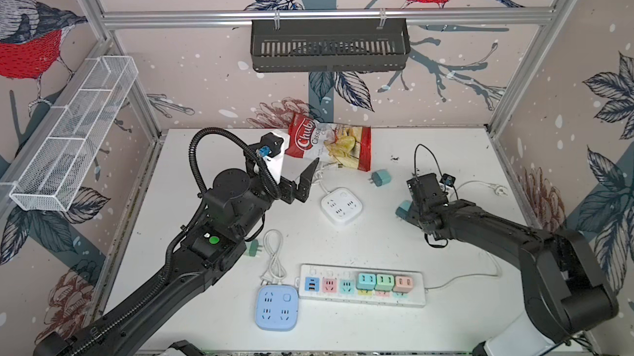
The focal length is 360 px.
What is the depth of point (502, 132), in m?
1.243
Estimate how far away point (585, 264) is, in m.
0.477
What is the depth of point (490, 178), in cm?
110.0
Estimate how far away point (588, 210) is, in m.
0.841
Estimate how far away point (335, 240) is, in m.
0.966
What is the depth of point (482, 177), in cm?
110.3
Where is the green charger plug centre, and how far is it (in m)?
(384, 282), 0.819 m
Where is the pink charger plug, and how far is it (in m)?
(403, 283), 0.818 m
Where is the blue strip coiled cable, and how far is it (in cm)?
(277, 270), 90.3 cm
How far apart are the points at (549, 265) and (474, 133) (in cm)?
81.8
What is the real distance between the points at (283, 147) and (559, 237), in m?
0.428
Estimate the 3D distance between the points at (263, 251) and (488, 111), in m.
0.893
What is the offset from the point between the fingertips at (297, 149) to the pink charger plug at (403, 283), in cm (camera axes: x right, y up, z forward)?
24.3, -30.7, 10.6
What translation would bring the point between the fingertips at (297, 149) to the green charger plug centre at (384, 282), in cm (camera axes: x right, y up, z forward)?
19.9, -30.5, 10.7
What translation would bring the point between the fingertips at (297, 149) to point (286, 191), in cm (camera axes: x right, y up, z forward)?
-1.7, -7.9, -7.0
